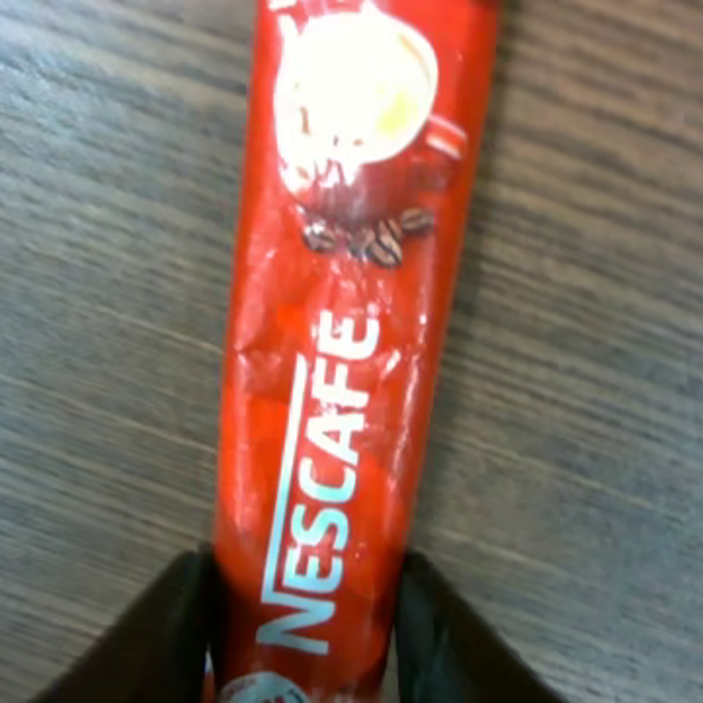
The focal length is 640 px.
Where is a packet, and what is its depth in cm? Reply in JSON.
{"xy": [372, 69], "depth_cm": 7.0}
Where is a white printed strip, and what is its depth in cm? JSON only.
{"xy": [301, 362], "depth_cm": 7.7}
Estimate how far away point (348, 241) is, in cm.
7.4
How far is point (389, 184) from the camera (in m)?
0.073
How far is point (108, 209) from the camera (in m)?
0.088
